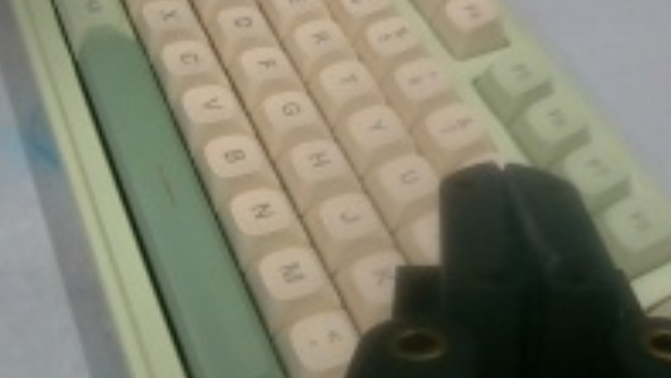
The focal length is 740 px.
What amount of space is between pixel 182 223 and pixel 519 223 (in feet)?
0.358

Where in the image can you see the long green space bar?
(168,223)

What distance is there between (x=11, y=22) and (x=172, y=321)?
139mm

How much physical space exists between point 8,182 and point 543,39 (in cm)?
18.9

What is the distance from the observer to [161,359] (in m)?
0.168

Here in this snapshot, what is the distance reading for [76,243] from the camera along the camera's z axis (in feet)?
0.688

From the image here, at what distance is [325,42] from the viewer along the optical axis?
0.221m

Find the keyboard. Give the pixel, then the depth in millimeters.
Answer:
(284,107), 205 millimeters

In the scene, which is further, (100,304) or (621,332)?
(100,304)

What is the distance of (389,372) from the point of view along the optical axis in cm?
6.9

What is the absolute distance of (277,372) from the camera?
0.532 feet

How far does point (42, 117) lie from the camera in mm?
237

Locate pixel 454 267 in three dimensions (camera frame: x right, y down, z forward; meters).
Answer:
(0.014, 0.009, 0.083)

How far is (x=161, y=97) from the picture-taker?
0.213 meters

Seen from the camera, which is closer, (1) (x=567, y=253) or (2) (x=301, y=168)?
(1) (x=567, y=253)

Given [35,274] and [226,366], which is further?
[35,274]

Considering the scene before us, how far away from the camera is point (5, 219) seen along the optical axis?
214 mm

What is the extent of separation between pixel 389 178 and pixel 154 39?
82 millimetres

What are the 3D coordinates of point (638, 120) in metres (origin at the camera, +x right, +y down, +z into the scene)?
(0.110, -0.025, 0.256)
